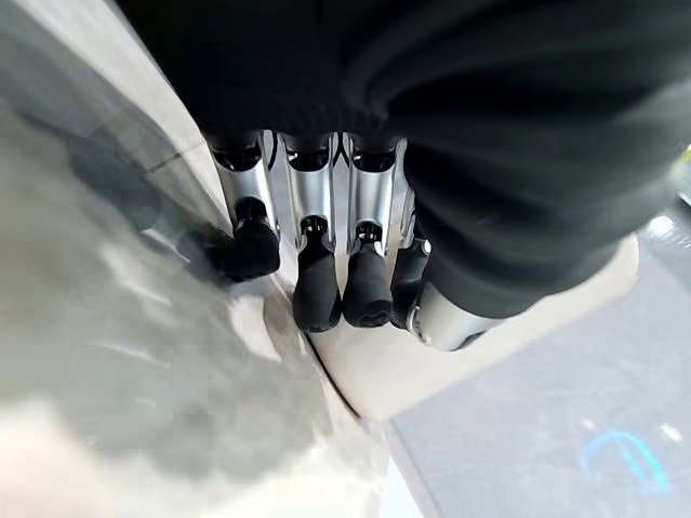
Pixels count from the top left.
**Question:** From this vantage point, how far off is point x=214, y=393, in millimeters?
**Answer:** approximately 79 millimeters

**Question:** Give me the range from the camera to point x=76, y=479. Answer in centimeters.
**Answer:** approximately 4.0 centimeters

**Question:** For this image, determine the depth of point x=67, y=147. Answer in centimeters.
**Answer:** approximately 8.6 centimeters

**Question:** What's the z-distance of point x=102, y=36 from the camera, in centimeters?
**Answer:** approximately 16.0 centimeters

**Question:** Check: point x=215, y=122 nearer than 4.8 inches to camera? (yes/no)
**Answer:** yes

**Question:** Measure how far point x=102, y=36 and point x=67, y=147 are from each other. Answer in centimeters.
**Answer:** approximately 11.2 centimeters

